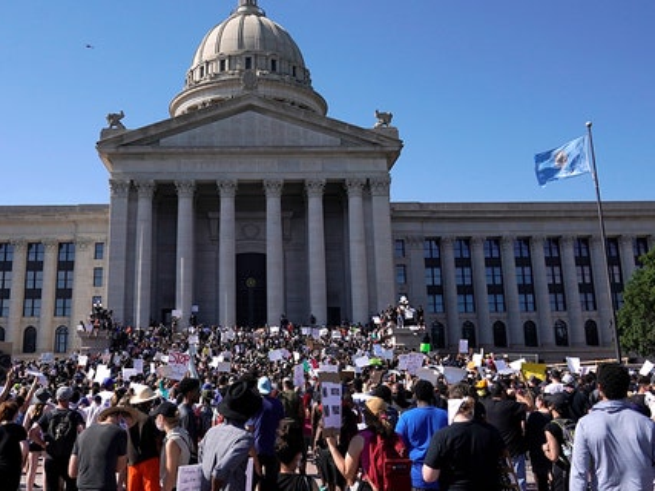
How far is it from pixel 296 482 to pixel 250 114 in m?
47.6

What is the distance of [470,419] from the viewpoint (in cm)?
708

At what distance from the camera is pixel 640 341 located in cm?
4861

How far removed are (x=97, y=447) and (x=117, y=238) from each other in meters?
41.7

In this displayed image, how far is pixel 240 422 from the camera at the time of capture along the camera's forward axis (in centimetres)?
651

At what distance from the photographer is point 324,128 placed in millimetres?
51193

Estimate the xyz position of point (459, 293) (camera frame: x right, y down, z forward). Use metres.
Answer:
(12.59, 4.65, 63.57)

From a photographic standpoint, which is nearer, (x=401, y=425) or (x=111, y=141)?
(x=401, y=425)

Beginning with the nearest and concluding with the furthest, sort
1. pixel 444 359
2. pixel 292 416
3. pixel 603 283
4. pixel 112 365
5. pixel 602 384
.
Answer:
pixel 602 384 < pixel 292 416 < pixel 112 365 < pixel 444 359 < pixel 603 283

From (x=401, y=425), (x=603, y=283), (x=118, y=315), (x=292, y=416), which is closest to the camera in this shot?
(x=401, y=425)

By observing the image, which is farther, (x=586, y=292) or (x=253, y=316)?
(x=586, y=292)

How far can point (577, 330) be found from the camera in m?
63.3

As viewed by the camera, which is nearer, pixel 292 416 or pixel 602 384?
pixel 602 384

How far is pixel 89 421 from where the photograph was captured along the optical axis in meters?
12.2

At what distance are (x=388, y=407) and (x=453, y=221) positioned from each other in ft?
188

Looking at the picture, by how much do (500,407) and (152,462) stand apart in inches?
213

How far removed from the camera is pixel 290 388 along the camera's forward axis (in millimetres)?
12943

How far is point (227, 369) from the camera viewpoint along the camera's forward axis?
23269 millimetres

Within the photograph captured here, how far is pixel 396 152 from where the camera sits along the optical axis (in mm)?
51157

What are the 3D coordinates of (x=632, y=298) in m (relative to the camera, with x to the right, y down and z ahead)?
(22.24, 3.88, 49.68)

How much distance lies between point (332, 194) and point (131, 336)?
21.7m

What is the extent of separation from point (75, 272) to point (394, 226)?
99.9ft

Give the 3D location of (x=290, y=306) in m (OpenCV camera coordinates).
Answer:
(-3.03, 4.93, 52.40)
